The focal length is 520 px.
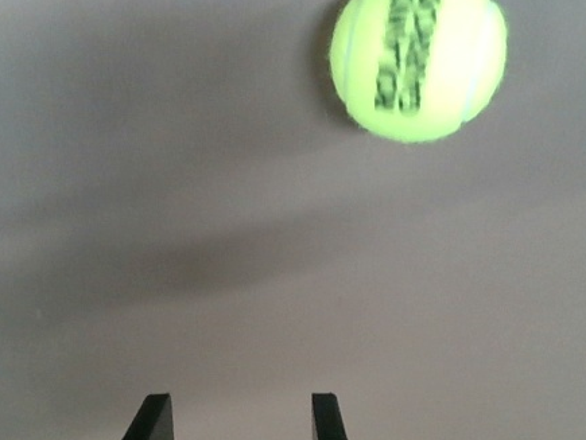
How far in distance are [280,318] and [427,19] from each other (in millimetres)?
186

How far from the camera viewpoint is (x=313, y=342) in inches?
12.35

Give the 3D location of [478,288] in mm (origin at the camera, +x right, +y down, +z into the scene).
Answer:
(108, 40, 305)

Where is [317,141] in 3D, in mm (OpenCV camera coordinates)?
(12, -39, 260)

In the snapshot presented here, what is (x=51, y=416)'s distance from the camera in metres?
0.325

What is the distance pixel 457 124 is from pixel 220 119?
0.365 ft

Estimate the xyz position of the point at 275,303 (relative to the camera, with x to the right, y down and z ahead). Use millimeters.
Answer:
(-10, 48, 300)

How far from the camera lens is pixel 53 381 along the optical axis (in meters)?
0.313

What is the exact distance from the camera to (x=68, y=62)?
0.775 feet

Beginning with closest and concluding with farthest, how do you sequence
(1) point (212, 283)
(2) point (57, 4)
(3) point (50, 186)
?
(2) point (57, 4), (3) point (50, 186), (1) point (212, 283)

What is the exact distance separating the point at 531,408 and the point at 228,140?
26.9 cm

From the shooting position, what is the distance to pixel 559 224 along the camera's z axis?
11.41 inches

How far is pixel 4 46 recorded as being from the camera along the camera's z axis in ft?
0.759

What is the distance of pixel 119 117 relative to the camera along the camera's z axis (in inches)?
9.79

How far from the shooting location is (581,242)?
296 mm

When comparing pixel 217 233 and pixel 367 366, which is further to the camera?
pixel 367 366

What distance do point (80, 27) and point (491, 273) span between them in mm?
249

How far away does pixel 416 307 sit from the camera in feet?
1.009

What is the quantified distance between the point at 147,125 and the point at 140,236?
0.061m

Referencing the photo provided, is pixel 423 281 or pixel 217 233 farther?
pixel 423 281

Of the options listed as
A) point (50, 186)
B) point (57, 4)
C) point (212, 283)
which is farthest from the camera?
point (212, 283)

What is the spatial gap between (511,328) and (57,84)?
0.287 metres

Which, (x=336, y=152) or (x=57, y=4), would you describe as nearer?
(x=57, y=4)
